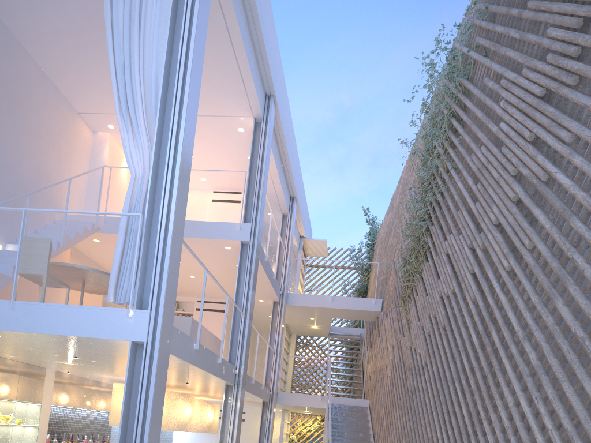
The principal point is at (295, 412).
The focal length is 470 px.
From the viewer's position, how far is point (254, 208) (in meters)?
4.35

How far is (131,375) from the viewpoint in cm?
248

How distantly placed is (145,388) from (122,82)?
5.72 ft

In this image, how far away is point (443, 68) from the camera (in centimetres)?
376

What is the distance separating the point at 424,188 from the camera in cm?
402

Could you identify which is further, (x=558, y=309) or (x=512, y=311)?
(x=512, y=311)

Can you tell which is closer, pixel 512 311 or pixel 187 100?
pixel 512 311

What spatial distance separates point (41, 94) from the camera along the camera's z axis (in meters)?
4.09

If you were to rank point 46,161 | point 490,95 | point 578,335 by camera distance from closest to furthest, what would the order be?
point 578,335 → point 490,95 → point 46,161

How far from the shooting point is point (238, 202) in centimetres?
577

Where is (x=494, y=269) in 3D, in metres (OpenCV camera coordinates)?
(1.05, -0.76, 2.51)

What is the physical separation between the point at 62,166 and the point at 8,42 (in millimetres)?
951

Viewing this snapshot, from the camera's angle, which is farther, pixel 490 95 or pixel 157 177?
pixel 490 95

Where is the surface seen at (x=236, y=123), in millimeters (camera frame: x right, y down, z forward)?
(-562, -2751, 4514)

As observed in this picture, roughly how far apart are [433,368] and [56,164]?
3.86 m

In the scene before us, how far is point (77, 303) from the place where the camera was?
16.7 feet

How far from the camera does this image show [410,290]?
170 inches

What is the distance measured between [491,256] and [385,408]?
2.67m

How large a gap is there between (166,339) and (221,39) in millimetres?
2643

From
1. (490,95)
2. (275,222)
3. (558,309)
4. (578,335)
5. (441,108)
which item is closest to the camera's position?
(578,335)

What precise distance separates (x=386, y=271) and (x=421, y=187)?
2049 mm

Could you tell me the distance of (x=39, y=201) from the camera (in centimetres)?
418

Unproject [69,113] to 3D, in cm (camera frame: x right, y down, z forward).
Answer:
(-213, -282, 448)
